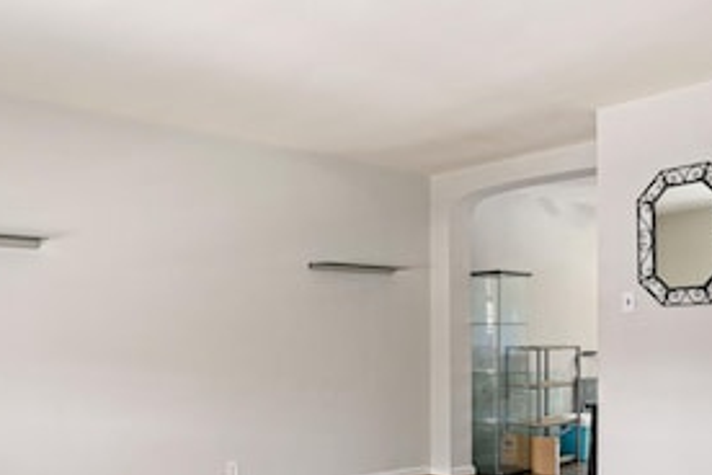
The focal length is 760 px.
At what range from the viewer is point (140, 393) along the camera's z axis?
464 cm

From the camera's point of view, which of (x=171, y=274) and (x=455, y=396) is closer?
(x=171, y=274)

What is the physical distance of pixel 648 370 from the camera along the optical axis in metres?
4.20

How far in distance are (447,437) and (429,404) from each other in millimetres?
322

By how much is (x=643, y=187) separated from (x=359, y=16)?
1997 mm

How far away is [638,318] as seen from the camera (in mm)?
4275

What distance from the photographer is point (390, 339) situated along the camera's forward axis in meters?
6.03

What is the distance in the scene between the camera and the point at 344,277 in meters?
5.79

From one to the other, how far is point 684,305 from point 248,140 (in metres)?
2.95

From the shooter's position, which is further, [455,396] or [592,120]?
[455,396]

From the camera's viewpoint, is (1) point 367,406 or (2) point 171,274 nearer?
(2) point 171,274

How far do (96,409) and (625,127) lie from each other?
3475 mm

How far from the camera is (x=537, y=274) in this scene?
25.1 ft

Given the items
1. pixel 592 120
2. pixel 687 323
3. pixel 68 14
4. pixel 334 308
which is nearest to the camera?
pixel 68 14

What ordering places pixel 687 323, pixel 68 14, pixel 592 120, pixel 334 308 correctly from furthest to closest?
pixel 334 308 → pixel 592 120 → pixel 687 323 → pixel 68 14

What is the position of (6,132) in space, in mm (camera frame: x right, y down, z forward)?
(-1947, -563, 4303)

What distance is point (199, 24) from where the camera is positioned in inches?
131

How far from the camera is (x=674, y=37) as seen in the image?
11.4 feet

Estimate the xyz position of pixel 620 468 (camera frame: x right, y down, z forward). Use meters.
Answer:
(1.49, 1.31, 4.23)

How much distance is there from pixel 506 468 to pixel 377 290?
5.96 ft

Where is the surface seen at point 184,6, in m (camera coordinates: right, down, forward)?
(-0.68, -0.90, 3.15)

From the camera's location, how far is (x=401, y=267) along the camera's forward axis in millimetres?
6111

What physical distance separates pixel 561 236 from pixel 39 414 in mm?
5469
